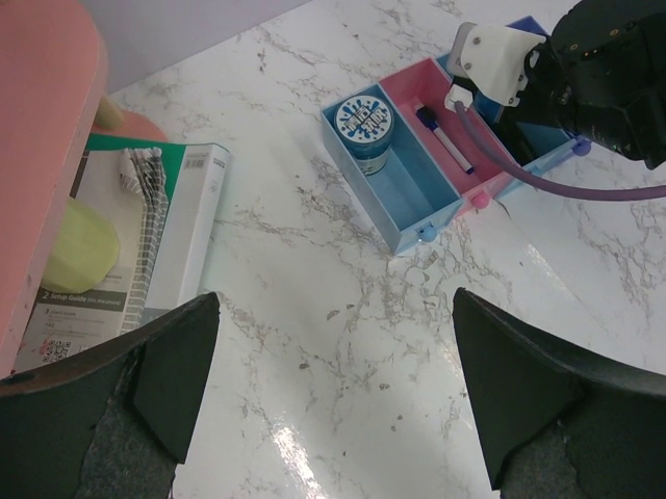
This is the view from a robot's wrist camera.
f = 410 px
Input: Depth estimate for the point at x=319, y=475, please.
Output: 392 mm
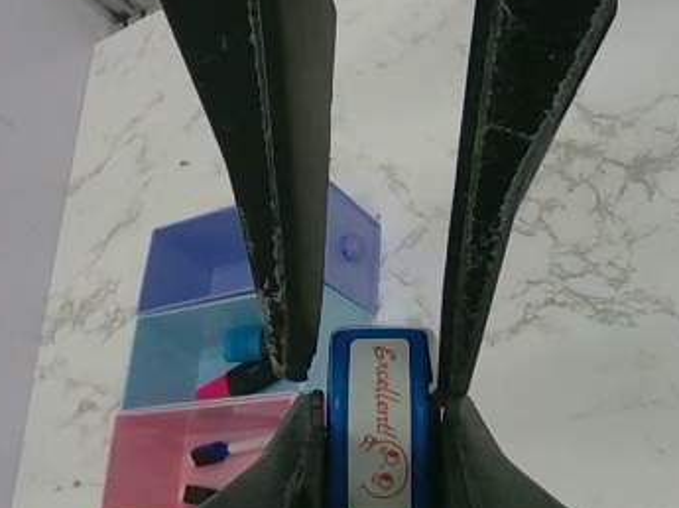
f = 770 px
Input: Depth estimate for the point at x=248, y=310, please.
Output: 548 mm
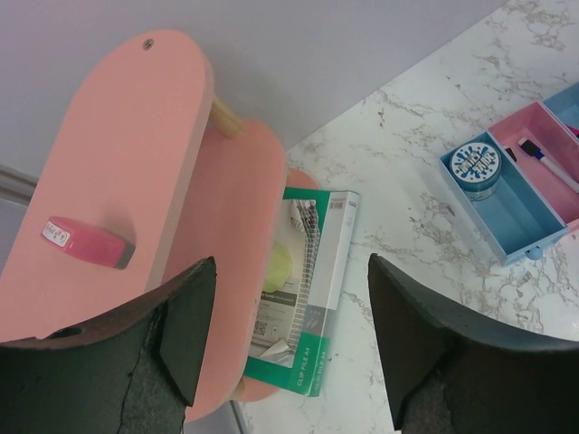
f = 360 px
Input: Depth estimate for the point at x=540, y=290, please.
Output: 469 mm
